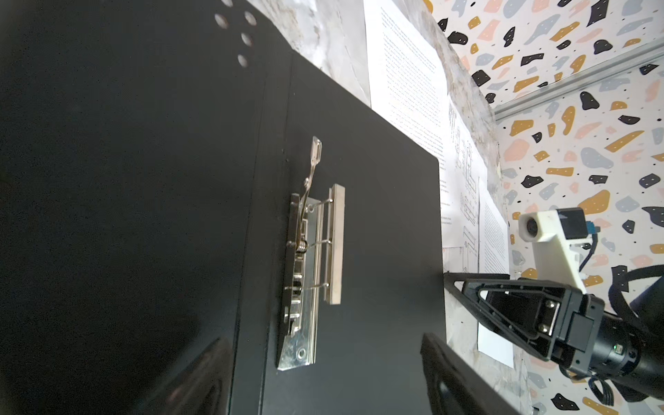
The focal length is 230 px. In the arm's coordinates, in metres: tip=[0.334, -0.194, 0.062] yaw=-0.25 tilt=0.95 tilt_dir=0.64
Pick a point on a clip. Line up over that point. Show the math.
Clip: pixel (297, 355)
Where the gripper would land: (268, 331)
Gap right in the image ≈ 0.020 m
Gap up in the image ≈ -0.015 m
Image right, in the arm's axes = (cos(yaw), sin(yaw)) = (cos(-0.25), sin(-0.25)) = (0.969, -0.247)
Image up, in the arm's axes = (-sin(yaw), cos(yaw)) = (0.247, 0.969)
Move = gap right × image right + gap up × image up = 0.020 × (0.969, -0.247) + (-0.015) × (0.247, 0.969) = (0.016, -0.019) m
Goal = tip + move = (0.334, -0.194) + (0.016, -0.019) = (0.350, -0.213) m
Distance to move = √(0.016² + (-0.019)²) = 0.025 m
Lined up before moving (within 0.02 m)? 0.025 ≥ 0.02, so no
